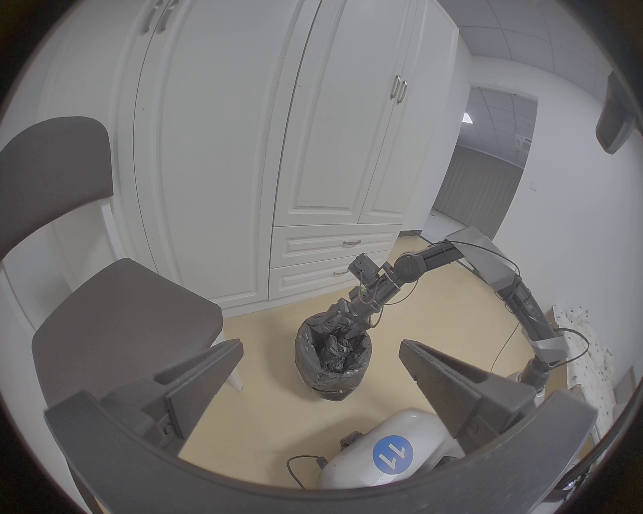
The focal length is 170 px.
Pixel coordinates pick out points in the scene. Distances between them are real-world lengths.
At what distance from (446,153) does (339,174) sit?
7.271 feet

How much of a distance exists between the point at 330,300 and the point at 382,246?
1.481ft

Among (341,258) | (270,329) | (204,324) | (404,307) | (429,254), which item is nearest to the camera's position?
(204,324)

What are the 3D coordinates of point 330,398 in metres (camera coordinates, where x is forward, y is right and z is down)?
(0.429, 0.032, 0.421)

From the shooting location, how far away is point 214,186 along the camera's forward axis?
0.409 metres

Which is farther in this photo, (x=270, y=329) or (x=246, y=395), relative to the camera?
(x=270, y=329)

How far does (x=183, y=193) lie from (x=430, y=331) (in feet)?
4.291

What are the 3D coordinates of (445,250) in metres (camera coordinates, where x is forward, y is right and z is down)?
(0.298, 0.250, -0.014)

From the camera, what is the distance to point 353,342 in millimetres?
560

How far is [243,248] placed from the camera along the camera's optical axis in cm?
56.6

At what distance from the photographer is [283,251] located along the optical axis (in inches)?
26.07

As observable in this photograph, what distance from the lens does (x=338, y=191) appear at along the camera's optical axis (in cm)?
63.1

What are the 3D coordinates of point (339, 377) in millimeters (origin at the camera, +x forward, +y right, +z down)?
(398, 52, 315)

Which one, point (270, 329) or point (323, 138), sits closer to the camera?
point (323, 138)

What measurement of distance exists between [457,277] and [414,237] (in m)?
0.951

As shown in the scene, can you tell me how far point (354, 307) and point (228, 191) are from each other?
0.467 metres

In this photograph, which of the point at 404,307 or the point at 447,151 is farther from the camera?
the point at 447,151

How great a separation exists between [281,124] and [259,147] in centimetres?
9.0

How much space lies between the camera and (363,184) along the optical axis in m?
0.672

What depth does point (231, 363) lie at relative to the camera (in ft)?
0.258

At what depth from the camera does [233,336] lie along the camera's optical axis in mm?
659

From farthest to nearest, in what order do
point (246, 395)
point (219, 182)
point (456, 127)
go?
point (456, 127), point (246, 395), point (219, 182)

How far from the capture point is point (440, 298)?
118.7 cm
